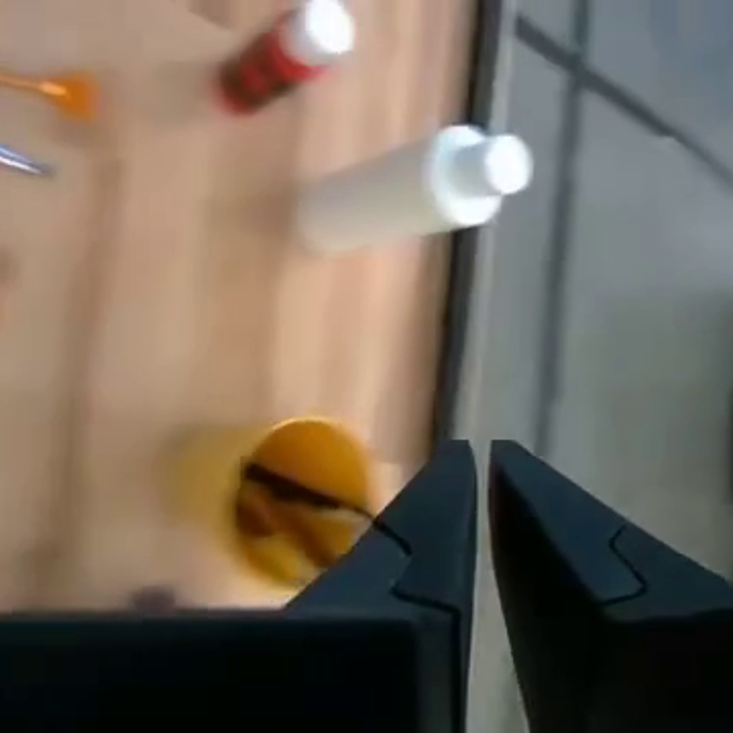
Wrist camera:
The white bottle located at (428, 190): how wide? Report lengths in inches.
My estimate is 1.7 in.
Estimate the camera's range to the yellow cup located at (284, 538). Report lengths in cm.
32.3 cm or so.
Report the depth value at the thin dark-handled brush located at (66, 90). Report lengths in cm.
Close to 33.1 cm.
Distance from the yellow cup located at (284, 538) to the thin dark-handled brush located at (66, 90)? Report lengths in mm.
About 250 mm apart.
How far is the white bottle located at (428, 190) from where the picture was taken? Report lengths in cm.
It's 31.8 cm away.
